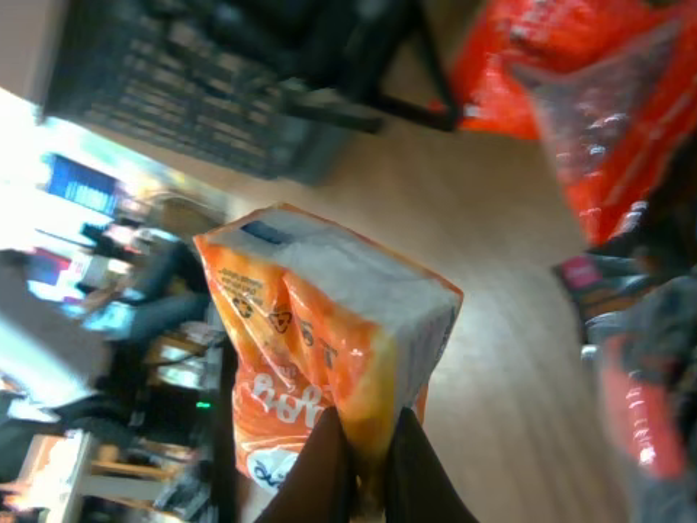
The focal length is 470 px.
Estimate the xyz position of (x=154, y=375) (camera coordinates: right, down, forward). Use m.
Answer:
(-0.204, 0.121, 0.505)

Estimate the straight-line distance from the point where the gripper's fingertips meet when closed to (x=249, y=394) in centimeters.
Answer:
4.0

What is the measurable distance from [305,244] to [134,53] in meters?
0.390

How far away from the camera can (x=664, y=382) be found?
0.144 m

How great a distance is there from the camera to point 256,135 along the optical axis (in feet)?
1.635

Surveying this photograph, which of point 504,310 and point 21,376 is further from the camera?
point 21,376

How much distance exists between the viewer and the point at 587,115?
0.622 ft

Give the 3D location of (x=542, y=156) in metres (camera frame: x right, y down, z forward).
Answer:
(0.111, -0.060, 0.263)

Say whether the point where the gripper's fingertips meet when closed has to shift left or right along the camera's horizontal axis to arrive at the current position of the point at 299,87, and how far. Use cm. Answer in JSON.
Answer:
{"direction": "left", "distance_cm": 3.0}

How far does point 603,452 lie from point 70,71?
473 millimetres

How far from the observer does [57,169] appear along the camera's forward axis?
2529mm

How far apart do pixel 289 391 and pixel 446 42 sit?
36.7 centimetres

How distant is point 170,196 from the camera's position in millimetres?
2476

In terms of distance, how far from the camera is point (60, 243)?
2.604 meters

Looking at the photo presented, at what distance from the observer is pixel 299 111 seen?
1.149ft

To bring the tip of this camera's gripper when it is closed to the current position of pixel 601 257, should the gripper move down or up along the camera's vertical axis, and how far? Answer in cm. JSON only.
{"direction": "up", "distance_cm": 3.6}

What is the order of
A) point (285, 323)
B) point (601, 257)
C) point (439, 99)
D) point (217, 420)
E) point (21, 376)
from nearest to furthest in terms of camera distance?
point (285, 323) → point (601, 257) → point (439, 99) → point (21, 376) → point (217, 420)

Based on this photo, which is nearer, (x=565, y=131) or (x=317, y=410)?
(x=317, y=410)

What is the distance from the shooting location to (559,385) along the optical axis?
0.678ft

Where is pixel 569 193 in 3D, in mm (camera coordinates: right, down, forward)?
(96, -29, 199)

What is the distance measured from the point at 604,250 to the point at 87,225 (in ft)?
9.410

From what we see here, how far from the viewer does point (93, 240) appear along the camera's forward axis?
8.480 ft

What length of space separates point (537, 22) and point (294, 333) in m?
0.217

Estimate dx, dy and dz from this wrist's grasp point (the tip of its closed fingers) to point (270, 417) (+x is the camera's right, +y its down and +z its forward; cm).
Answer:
(-2.3, 0.5, 2.5)

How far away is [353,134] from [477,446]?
371 millimetres

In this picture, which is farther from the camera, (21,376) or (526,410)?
(21,376)

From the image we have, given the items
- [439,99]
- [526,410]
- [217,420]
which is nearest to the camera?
[526,410]
